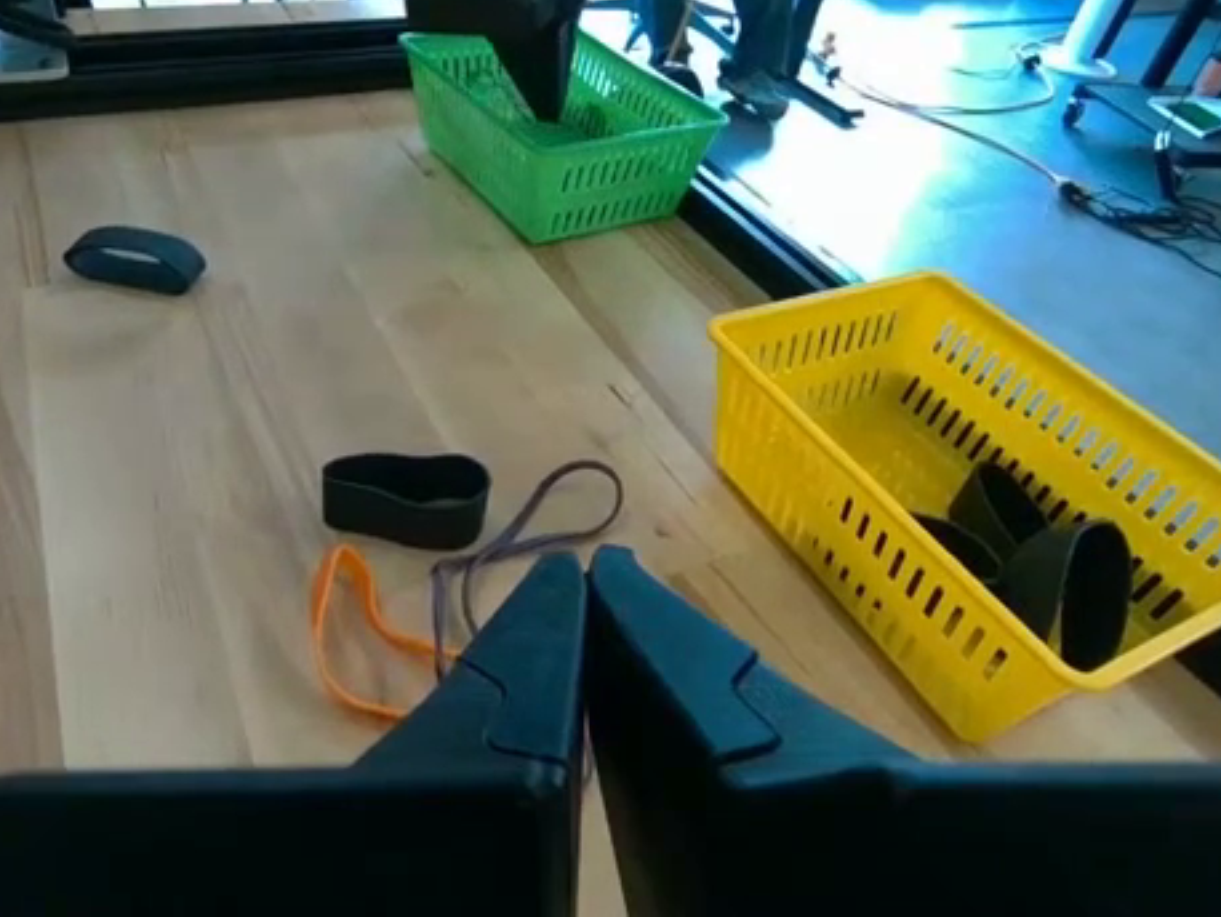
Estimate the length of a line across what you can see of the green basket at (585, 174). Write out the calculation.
Real size ≈ 15.2 cm
Opposite edges: (427, 138), (710, 138)
Size in pixels = 710 − 427 = 283 px
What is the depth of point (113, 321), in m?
0.352
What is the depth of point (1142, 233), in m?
2.405
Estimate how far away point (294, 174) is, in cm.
45.9
